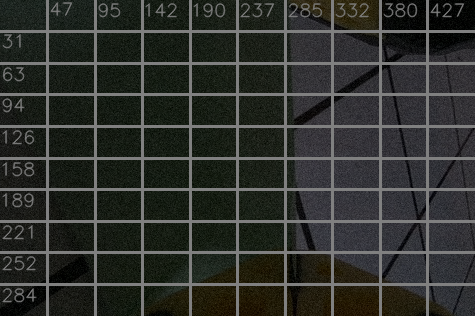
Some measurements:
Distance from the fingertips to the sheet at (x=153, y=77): 2.3 inches.
